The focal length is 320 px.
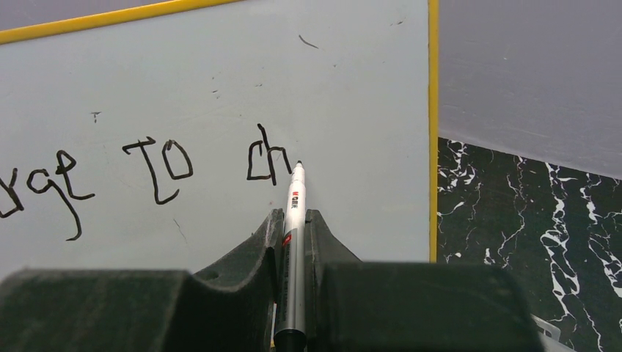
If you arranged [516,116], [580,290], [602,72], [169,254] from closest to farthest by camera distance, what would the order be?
1. [169,254]
2. [580,290]
3. [602,72]
4. [516,116]

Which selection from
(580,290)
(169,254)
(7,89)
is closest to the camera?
(7,89)

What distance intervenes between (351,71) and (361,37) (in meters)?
0.02

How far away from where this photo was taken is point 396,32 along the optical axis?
18.2 centimetres

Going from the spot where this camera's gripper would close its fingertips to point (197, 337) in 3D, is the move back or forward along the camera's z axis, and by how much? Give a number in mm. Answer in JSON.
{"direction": "back", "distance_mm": 116}

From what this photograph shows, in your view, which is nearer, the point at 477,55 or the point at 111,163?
the point at 111,163

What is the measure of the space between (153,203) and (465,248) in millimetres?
323

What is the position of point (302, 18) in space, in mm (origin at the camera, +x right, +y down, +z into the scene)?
(-5, -89, 175)

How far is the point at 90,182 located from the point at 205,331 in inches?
8.40

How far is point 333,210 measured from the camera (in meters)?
0.23

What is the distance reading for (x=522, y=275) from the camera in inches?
13.07

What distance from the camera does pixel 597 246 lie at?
0.35 m

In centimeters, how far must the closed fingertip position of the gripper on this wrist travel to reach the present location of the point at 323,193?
7.5

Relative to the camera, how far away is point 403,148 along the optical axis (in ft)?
0.69

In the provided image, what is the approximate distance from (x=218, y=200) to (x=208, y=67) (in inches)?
3.40

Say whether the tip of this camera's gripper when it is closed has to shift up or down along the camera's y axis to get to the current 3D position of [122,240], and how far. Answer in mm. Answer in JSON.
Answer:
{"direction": "down", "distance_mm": 26}

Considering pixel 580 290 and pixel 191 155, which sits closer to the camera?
pixel 191 155

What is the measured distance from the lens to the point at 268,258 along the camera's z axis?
3.48 inches

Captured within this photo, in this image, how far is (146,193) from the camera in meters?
0.21

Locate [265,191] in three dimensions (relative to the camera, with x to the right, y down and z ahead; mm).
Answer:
(-32, 8, 217)

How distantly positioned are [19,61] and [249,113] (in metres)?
0.12

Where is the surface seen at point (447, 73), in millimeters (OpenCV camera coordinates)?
(188, -146, 438)

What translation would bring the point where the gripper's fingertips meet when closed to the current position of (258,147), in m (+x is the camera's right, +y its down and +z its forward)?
(-0.026, -0.038, 0.054)

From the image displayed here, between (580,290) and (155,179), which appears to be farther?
(580,290)

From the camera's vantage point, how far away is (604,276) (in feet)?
1.06

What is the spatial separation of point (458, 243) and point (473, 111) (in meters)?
0.20

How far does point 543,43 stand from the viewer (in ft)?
1.19
